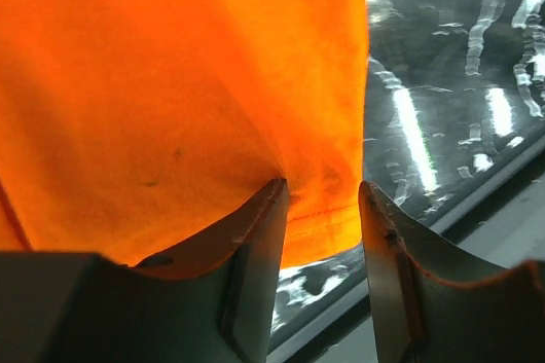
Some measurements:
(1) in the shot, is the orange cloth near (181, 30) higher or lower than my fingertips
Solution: Higher.
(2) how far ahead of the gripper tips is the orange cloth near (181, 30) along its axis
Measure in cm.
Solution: 1.2 centimetres.
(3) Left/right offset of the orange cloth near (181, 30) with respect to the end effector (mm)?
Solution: Left: 38 millimetres.
